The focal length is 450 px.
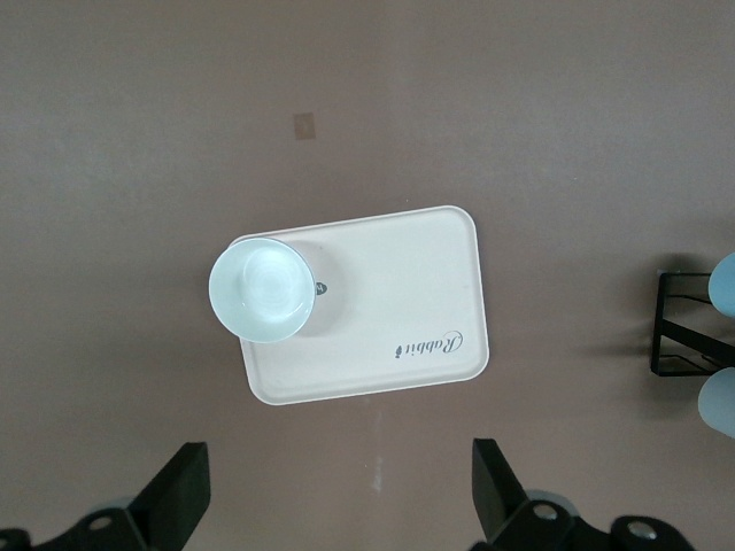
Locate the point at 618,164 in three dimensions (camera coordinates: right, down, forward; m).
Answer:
(0.291, -0.136, 0.520)

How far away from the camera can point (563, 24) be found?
495 millimetres

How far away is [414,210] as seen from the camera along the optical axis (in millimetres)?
530

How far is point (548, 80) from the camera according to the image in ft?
1.659

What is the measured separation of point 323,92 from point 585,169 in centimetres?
31.9

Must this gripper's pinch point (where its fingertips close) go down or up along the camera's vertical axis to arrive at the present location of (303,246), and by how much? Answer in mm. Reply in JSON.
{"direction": "up", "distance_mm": 104}

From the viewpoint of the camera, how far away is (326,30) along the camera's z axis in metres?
0.500

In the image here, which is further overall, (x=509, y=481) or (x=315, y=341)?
(x=315, y=341)

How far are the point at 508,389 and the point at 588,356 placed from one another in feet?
0.359

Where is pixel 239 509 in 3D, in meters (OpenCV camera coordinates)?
(-0.180, 0.314, 0.606)

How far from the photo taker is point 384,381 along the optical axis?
56.8cm

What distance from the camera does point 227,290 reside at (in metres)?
0.514

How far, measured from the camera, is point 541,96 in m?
0.509

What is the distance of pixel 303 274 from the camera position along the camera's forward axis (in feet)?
1.683

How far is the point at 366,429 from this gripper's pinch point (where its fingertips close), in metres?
0.440

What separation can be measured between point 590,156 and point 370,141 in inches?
10.21

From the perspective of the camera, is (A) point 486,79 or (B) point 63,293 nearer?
(A) point 486,79

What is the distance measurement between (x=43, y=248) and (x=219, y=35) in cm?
34.0

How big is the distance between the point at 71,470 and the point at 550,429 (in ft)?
2.118

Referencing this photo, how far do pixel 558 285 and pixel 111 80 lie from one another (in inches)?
23.01

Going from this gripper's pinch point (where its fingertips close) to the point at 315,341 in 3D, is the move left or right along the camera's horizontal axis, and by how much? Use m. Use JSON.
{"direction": "left", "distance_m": 0.060}

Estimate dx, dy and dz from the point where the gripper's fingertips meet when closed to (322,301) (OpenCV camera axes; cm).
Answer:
(-5.0, -3.6, 38.9)

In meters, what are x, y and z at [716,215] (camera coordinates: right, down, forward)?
(0.413, -0.078, 0.529)

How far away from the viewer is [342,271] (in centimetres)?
54.6

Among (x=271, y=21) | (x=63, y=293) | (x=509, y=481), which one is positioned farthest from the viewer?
(x=63, y=293)

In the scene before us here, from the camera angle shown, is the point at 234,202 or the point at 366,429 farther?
the point at 366,429

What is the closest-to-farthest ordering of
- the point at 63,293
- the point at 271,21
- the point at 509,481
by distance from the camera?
the point at 509,481 < the point at 271,21 < the point at 63,293
